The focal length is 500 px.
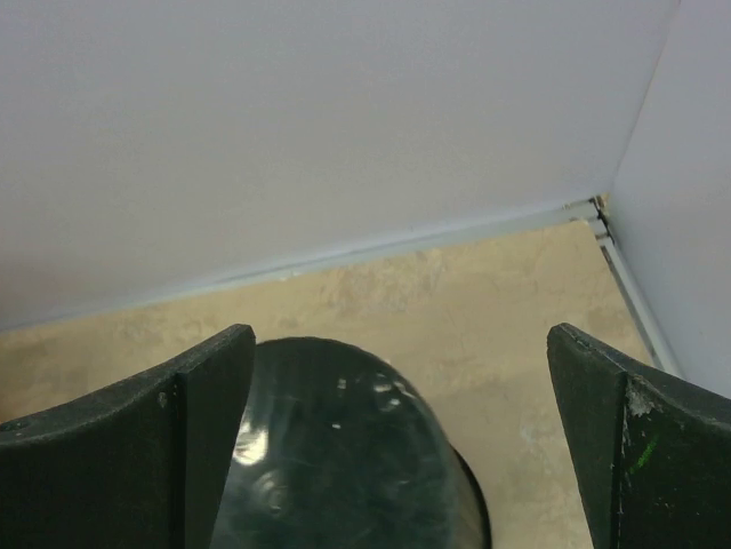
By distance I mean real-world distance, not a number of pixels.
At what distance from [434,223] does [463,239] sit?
4.3 centimetres

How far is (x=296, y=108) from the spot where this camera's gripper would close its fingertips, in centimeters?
38.6

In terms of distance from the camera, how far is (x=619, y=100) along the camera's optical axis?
515 mm

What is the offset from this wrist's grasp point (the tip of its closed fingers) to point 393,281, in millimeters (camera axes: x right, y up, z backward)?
(26, 8, -479)

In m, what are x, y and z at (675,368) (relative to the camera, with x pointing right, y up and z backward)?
(0.347, -0.106, -0.521)

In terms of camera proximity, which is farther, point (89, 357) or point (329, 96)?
point (89, 357)

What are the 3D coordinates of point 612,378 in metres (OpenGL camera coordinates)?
(0.053, -0.022, -0.101)

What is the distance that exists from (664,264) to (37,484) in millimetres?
613

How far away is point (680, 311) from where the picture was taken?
1.703 ft

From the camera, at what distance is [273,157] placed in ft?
1.738

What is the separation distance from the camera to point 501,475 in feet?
1.589

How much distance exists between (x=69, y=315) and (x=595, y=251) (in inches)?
27.50

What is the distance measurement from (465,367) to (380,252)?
195mm

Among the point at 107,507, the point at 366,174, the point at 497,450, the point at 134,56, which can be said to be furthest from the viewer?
the point at 366,174

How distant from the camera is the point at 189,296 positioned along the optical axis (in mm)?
674

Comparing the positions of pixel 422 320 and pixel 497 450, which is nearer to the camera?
pixel 497 450

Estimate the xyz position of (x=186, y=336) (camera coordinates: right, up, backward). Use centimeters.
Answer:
(-22.4, -7.9, -64.0)

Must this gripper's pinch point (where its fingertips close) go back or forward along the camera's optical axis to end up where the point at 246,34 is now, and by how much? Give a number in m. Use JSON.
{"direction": "forward", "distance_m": 0.273}

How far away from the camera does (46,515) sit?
0.065 meters

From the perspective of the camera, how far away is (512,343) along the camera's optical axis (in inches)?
21.87

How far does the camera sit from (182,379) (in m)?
0.103

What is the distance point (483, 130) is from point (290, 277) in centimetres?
30.7

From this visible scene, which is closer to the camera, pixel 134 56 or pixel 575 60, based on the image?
pixel 134 56

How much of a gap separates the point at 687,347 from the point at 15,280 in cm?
79.9

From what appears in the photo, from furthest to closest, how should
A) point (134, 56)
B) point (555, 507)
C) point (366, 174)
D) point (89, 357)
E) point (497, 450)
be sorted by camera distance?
1. point (89, 357)
2. point (366, 174)
3. point (497, 450)
4. point (555, 507)
5. point (134, 56)

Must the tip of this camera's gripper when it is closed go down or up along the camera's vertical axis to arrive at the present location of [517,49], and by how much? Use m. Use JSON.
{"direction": "up", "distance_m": 0.230}

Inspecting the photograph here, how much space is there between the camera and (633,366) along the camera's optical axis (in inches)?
4.04
